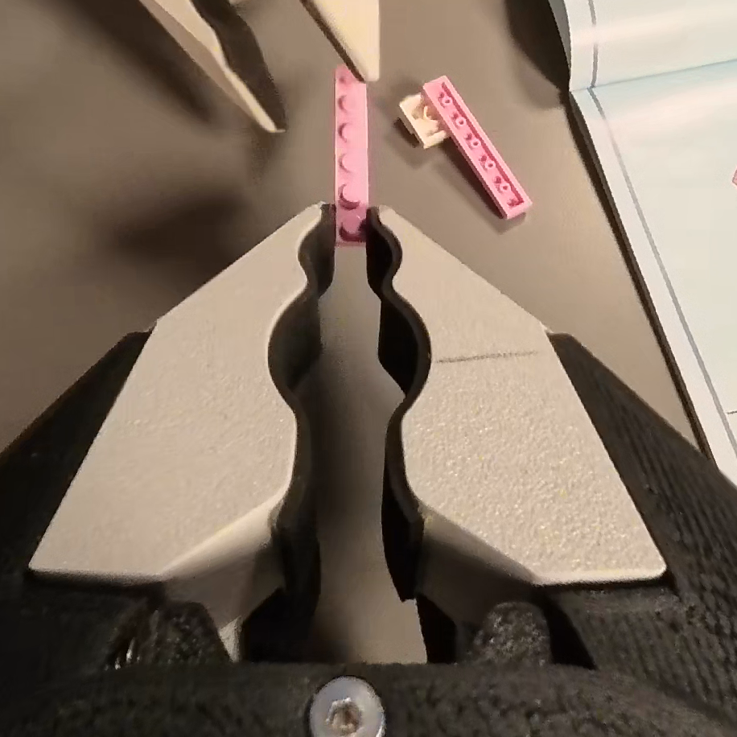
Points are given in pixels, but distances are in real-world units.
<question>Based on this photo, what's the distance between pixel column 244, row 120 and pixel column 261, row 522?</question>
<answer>16.3 cm</answer>
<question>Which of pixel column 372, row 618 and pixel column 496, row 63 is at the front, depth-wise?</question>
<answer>pixel column 372, row 618</answer>
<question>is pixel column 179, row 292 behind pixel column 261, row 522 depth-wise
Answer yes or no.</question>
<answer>yes</answer>
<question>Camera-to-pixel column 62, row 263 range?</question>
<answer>18.9 cm</answer>
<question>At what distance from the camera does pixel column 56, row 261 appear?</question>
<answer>18.9 cm</answer>
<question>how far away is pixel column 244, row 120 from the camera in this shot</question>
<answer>19.9 cm</answer>
